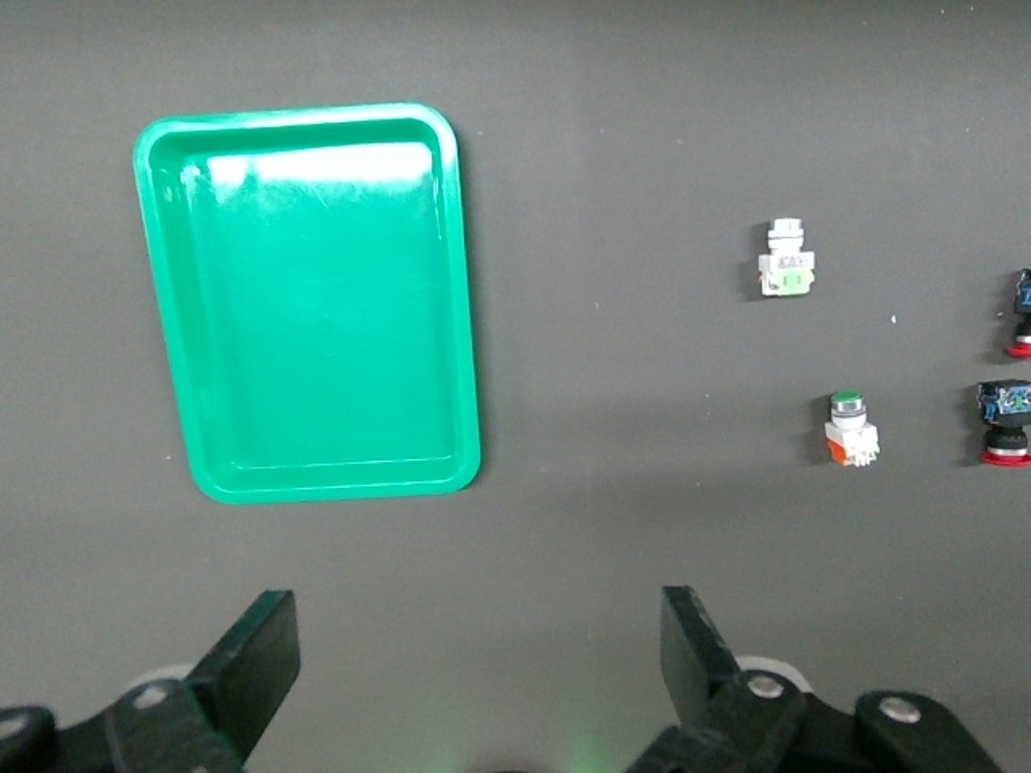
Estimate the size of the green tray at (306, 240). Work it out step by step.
Physical size ≈ 33.0 cm
Opposite edges: (293, 112), (321, 498)
Size in pixels = √((321 − 293)² + (498 − 112)²) = 387 px
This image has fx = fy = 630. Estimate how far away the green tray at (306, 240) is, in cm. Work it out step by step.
Depth = focal length × physical size ÷ size in pixels = 630 × 33.0 ÷ 387 = 53.7 cm
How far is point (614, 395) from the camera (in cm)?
57.6
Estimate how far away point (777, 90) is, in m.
0.515
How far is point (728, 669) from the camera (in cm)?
11.5
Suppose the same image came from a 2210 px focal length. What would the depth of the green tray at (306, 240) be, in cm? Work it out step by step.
Depth = focal length × physical size ÷ size in pixels = 2210 × 33.0 ÷ 387 = 188.4 cm
